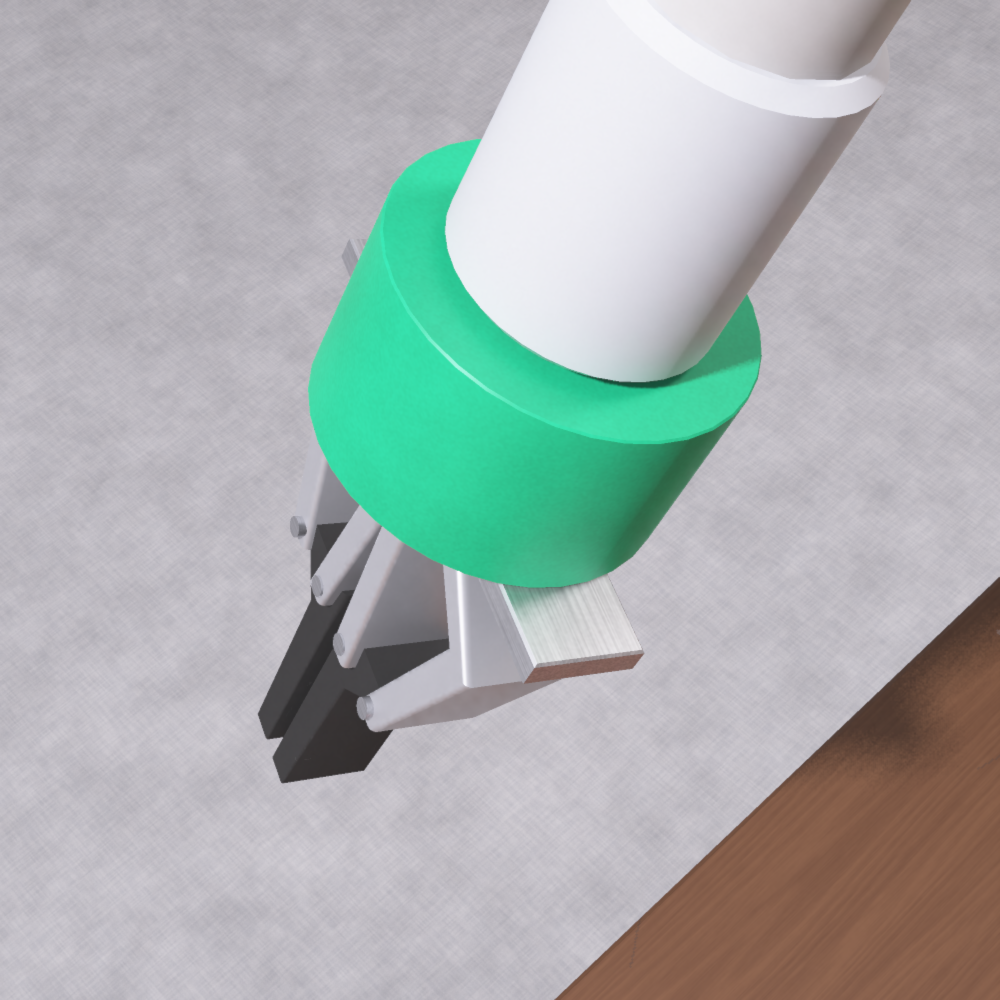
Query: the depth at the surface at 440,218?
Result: It's roughly 30.8 cm from the lens.
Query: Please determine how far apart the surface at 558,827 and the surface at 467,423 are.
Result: 126.9 cm
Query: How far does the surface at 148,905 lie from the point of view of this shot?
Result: It's 152.5 cm away.
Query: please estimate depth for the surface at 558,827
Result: Roughly 152.9 cm from the viewpoint.
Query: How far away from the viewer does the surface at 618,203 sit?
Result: Roughly 26.9 cm.
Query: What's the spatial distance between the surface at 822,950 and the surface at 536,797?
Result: 101.3 cm or so.
